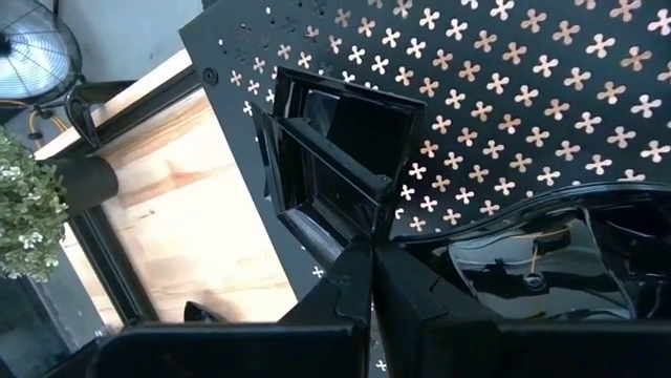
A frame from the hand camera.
the camera and pixel (117, 133) more than 300 mm apart? -> Yes
At what distance from the camera does pixel (352, 174) appear in mm? Roughly is fine. -> 106 mm
Pixel (431, 308) or pixel (571, 165): which one is nearer the camera? -> Pixel (431, 308)
Looking at this photo, would you say pixel (69, 33) is nearer to the camera than pixel (437, 86)? -> No
Pixel (156, 245) is how far from the camera in mm? Roughly is fine. -> 509 mm
So how far is pixel (352, 174) from pixel (431, 308) in mm? Roughly is fine. -> 53 mm
Pixel (571, 165) from pixel (117, 133), distance in mm? Roughly is fine. -> 513 mm
